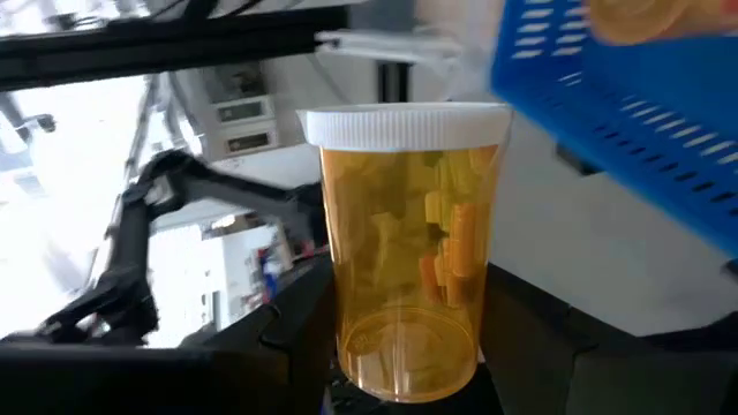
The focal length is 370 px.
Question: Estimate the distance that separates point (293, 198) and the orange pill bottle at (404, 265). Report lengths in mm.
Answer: I'd say 460 mm.

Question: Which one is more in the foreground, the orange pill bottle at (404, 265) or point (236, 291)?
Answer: The orange pill bottle at (404, 265) is closest.

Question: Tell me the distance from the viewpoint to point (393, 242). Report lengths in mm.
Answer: The depth is 82 mm.

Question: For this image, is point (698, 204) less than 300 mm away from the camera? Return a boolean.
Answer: true

